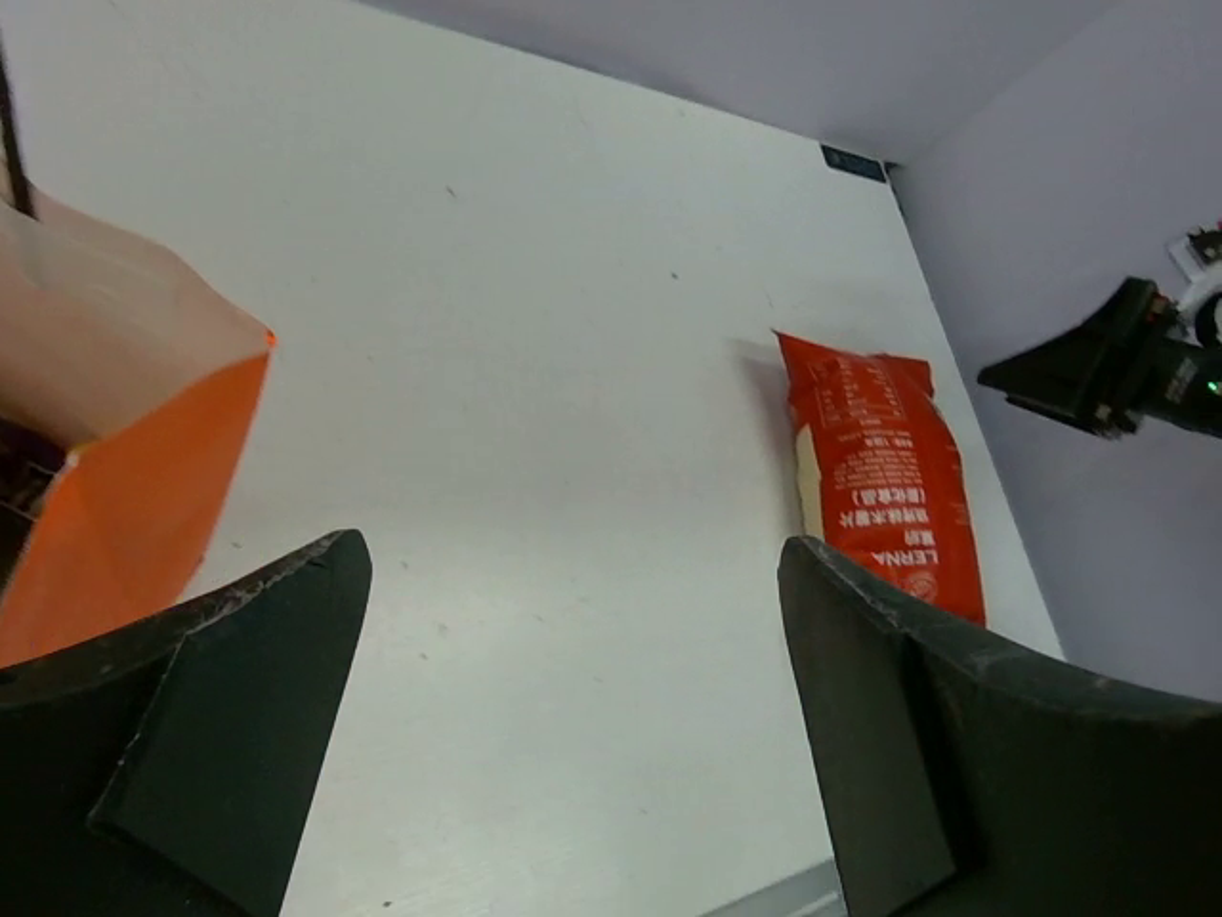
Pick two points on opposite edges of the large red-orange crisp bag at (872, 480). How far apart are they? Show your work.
Real span ≈ 13.5 cm
Edges: (801, 491), (961, 467)
Span in the image = √((961 - 801)² + (491 - 467)²) = 162 px
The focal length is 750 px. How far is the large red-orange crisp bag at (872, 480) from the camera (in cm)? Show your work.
Distance from the camera = focal length · real span / span in the image = 750 · 13.5 / 162 = 62.5 cm
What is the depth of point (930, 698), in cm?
8.1
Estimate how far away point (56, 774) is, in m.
0.066
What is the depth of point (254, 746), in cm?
10.4
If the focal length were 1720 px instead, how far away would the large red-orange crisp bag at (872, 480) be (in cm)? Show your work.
Distance from the camera = focal length · real span / span in the image = 1720 · 13.5 / 162 = 143.3 cm
